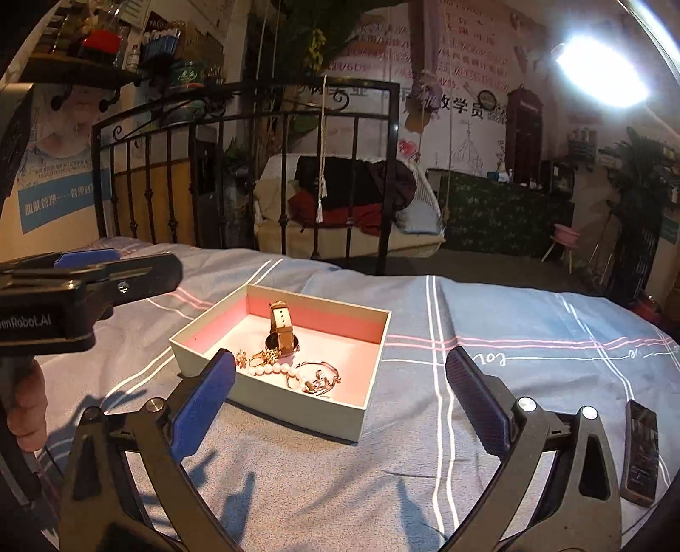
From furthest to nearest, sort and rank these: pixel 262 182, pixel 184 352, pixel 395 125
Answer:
pixel 262 182
pixel 395 125
pixel 184 352

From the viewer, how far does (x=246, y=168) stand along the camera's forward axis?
2.051 meters

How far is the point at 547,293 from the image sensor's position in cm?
43.0

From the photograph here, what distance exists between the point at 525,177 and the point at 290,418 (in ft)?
10.509

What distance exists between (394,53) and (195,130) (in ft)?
7.760

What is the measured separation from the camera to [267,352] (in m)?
0.281

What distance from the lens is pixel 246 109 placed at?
6.240 ft

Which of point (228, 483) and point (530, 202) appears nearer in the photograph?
point (228, 483)

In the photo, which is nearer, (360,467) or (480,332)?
(360,467)

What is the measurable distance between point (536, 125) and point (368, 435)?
11.345ft

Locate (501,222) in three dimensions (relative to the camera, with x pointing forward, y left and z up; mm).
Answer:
(2140, -1571, 509)

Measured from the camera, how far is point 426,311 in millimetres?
382

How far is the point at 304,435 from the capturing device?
7.47 inches

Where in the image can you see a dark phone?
[642, 454]

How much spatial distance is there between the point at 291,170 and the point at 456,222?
4.902ft

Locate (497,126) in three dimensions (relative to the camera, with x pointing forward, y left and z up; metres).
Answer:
(2.154, -1.753, 1.644)

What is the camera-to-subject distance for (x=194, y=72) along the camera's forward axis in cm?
92.2

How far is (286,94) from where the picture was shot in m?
1.801
